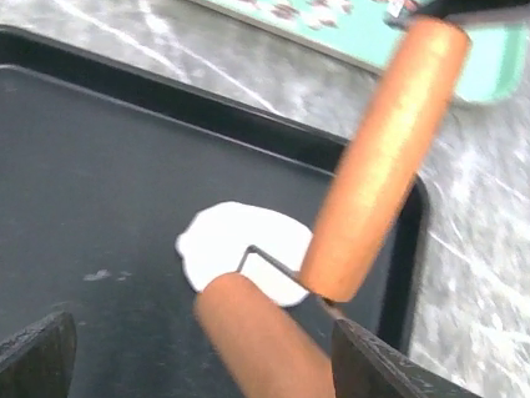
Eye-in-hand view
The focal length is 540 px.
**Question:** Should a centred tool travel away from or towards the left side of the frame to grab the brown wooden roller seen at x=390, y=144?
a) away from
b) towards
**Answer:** a

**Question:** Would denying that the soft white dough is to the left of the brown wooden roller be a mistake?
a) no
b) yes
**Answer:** b

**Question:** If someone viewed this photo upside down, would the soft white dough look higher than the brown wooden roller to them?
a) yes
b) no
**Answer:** a

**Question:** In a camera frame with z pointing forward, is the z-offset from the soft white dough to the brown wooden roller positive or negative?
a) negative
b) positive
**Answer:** a

